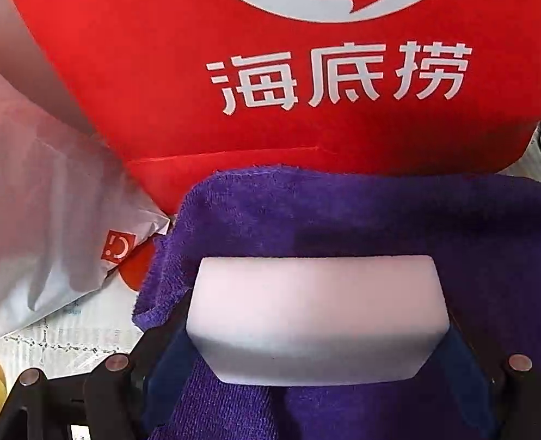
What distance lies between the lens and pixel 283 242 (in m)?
0.161

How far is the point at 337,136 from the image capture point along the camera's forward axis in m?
0.137

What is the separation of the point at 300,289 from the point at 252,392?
66 mm

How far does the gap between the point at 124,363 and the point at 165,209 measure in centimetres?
13.1

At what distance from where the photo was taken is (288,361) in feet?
0.328

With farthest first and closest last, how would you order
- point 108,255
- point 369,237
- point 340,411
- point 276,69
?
point 108,255
point 369,237
point 340,411
point 276,69

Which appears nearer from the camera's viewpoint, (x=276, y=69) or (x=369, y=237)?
(x=276, y=69)

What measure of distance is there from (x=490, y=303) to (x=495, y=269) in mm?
19

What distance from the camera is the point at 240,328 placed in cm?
9.2

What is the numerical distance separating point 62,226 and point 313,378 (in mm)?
143

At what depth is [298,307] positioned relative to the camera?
0.309 feet

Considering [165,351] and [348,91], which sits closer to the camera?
[165,351]

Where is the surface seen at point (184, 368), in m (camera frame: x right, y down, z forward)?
(-0.027, 0.045, 0.093)

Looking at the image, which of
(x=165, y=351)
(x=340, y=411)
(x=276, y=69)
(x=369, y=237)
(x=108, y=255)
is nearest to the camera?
(x=165, y=351)

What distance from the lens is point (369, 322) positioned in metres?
0.089

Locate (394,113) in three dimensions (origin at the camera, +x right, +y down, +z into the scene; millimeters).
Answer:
(49, -43, 123)

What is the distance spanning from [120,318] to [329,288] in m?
0.135

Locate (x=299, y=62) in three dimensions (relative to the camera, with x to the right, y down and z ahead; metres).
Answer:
(0.009, -0.053, 0.104)

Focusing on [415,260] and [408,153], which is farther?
[408,153]

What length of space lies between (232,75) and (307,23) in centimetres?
3.3

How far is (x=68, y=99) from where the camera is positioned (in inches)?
5.58

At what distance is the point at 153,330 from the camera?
9.2 cm

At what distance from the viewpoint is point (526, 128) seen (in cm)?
12.7
